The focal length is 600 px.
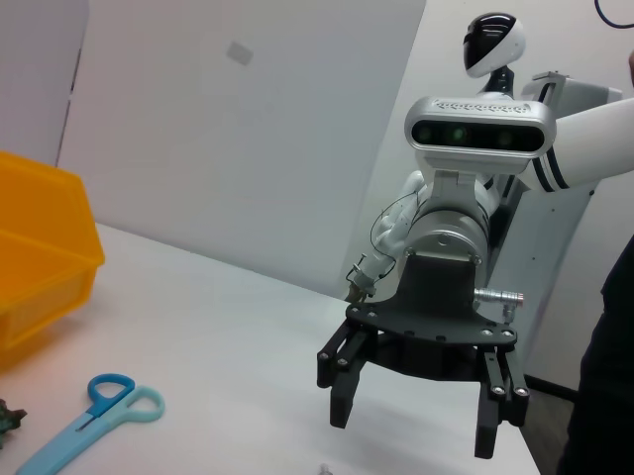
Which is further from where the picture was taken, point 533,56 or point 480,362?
point 533,56

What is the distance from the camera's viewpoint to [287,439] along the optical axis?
42.8cm

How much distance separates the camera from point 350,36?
2.452 feet

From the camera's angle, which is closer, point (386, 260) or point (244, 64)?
point (244, 64)

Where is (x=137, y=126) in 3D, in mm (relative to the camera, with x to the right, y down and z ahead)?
(-223, -147, 781)

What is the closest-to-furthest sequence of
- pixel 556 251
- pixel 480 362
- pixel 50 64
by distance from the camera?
pixel 480 362 → pixel 50 64 → pixel 556 251

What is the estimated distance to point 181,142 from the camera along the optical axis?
0.784 meters

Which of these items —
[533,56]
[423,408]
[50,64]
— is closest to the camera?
[423,408]

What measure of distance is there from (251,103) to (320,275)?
24.5 centimetres

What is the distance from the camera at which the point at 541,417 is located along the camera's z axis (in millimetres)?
2488

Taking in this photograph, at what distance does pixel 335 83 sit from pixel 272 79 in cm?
7.9

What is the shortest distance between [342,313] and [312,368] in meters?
0.181

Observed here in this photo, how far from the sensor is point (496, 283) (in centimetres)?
209.3

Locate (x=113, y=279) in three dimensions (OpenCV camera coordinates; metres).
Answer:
(-0.203, 0.041, 0.625)

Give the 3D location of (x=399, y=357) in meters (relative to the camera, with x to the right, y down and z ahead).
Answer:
(0.054, 0.071, 0.365)

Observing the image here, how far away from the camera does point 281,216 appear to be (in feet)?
2.630

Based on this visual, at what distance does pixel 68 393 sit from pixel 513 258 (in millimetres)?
1873

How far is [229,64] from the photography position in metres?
0.759

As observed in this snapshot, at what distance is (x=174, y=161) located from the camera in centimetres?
79.0

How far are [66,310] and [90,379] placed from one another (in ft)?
0.192

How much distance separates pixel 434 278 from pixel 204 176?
486mm

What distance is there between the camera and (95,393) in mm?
401
